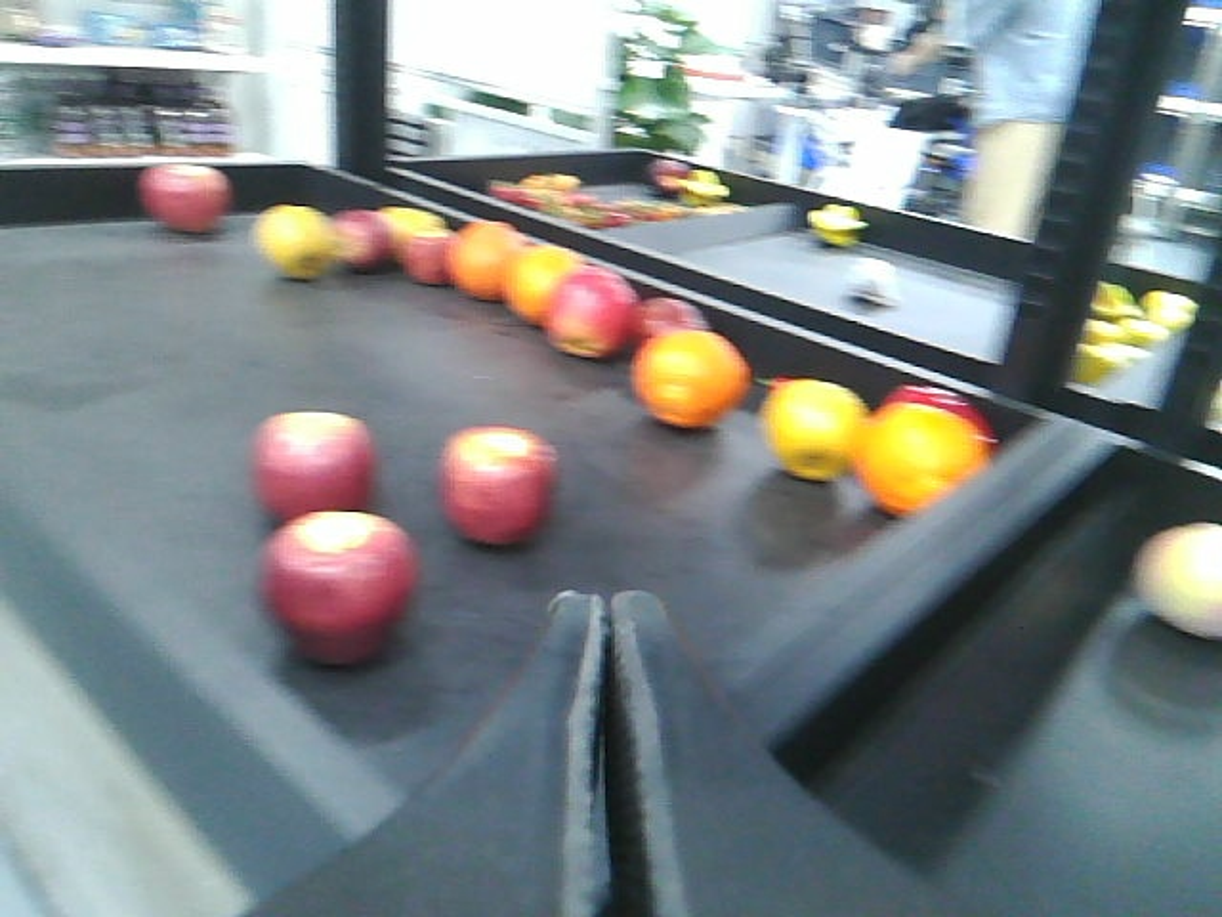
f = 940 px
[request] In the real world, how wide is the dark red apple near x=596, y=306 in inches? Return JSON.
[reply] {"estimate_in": 3.8}
